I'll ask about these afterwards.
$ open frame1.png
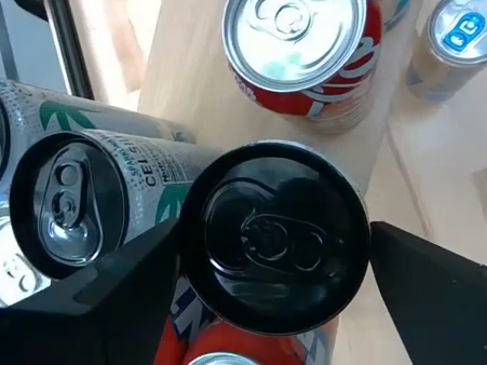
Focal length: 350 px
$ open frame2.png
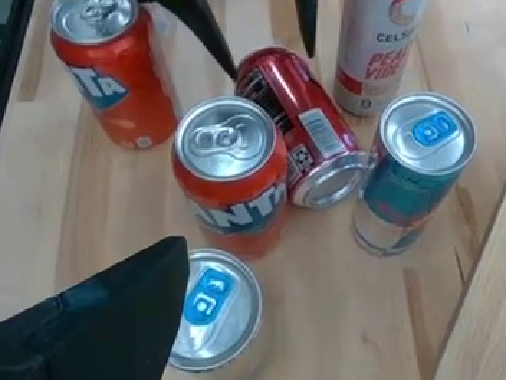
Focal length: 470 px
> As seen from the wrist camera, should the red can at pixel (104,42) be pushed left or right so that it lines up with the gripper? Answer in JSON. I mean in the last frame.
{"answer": "right"}
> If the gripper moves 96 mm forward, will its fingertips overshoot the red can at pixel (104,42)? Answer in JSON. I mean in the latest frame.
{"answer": false}
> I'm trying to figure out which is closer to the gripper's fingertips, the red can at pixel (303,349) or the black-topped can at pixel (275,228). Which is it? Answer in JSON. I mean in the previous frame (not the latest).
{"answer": "black-topped can"}
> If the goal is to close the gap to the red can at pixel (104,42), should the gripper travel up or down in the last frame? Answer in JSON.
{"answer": "up"}
